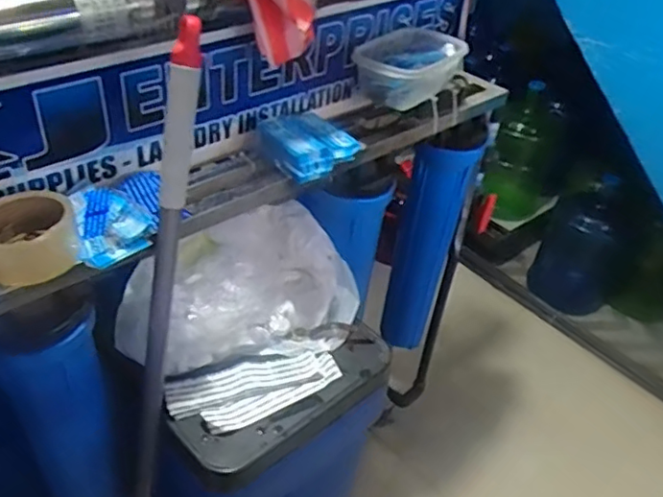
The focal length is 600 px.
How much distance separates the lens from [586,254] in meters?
1.980

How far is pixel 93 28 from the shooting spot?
1.902ft

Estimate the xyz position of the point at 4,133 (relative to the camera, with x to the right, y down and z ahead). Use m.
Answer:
(-0.334, -0.117, 0.594)

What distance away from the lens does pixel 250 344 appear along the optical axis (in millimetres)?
817

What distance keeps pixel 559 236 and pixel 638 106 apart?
459 mm

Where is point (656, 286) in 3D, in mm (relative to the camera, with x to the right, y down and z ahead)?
(1037, 121, 1968)

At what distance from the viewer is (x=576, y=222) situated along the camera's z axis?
6.293 ft

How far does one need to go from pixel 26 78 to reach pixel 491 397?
1612 millimetres

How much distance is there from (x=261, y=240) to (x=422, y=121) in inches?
12.07

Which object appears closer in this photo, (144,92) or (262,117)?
(144,92)

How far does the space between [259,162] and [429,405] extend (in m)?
1.224

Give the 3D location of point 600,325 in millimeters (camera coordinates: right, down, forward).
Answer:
(905, 261, 2071)

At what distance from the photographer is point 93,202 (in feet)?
2.103

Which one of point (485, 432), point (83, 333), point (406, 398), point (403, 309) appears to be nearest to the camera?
point (83, 333)

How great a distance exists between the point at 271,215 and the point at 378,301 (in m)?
0.462

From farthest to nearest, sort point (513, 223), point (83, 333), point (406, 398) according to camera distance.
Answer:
point (513, 223) > point (406, 398) > point (83, 333)

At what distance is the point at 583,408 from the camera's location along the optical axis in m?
1.790

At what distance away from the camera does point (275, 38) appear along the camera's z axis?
2.339ft

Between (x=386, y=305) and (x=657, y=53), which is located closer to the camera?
(x=386, y=305)

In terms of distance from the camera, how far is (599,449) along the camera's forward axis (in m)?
1.703

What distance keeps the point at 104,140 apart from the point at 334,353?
1.371 ft

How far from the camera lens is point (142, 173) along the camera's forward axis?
2.316 ft

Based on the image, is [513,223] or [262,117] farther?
[513,223]
